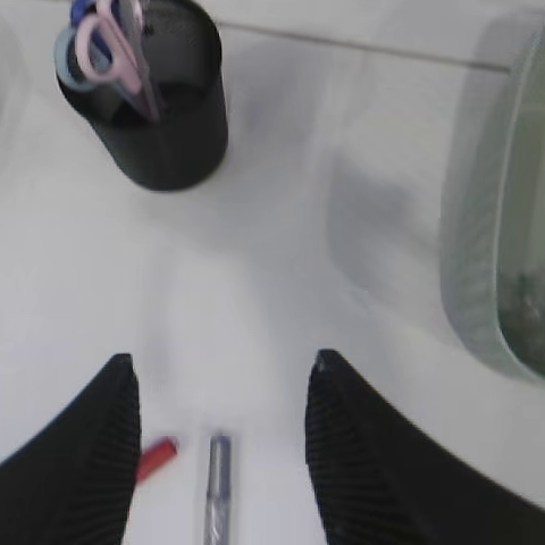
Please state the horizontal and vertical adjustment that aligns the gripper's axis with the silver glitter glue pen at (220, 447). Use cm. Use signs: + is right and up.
[0.3, -16.2]
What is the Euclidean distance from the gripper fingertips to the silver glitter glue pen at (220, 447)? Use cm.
21.8
